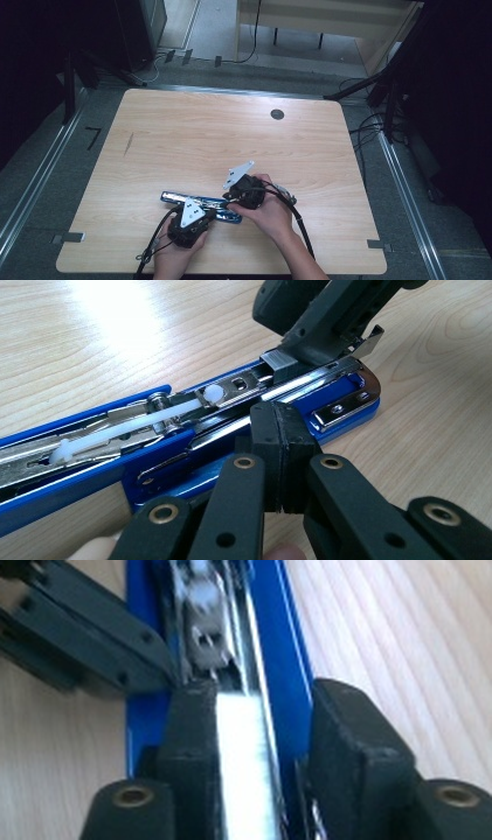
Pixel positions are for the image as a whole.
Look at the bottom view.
**Question:** Checking: how far is the stapler @ (274, 653) from my camera right now in centimeters? Roughly is fine.
**Answer:** 14 cm

**Question:** For this image, is the camera closer to the surface at (370, 753) or not, when compared with the surface at (363, 630)? Answer yes or no.
**Answer:** yes

**Question:** Who's closer to the camera, the surface at (434, 794) or the surface at (408, 688)?
**Answer:** the surface at (434, 794)

